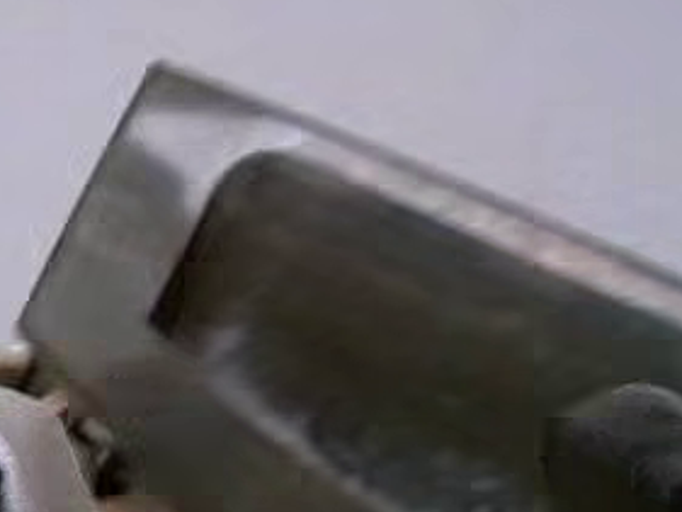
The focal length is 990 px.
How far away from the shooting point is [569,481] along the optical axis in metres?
0.10

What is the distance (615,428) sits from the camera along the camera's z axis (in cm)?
9.3

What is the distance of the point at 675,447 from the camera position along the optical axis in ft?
0.28

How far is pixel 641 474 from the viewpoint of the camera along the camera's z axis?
82mm

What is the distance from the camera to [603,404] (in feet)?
0.33
